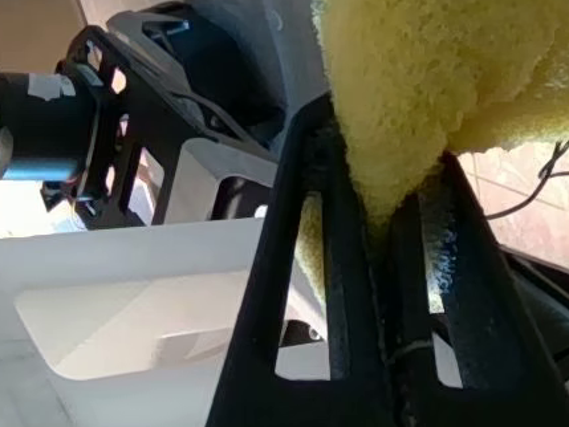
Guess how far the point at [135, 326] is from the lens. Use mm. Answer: The depth is 427mm.
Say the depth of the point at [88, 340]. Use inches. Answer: Estimated at 16.2in.
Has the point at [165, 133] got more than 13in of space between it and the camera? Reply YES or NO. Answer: YES
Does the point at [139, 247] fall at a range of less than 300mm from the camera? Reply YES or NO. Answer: NO
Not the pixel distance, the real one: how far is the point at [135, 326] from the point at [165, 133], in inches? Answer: About 9.3in.
